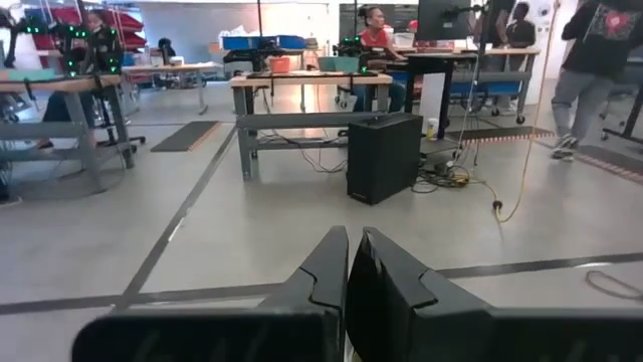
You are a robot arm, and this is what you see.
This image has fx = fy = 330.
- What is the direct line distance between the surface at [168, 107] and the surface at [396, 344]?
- 20 feet.
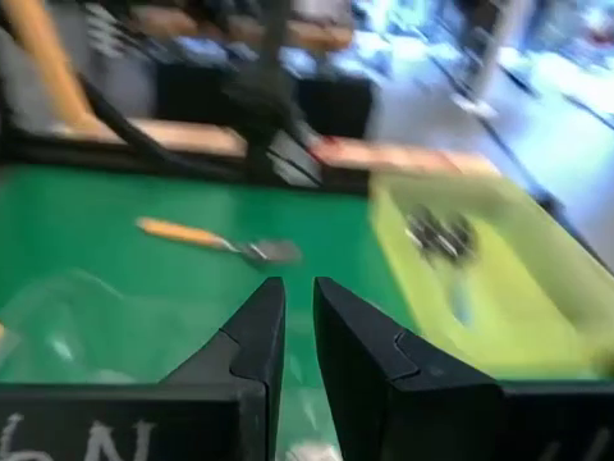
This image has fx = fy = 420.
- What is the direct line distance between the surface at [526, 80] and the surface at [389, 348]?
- 16 feet.
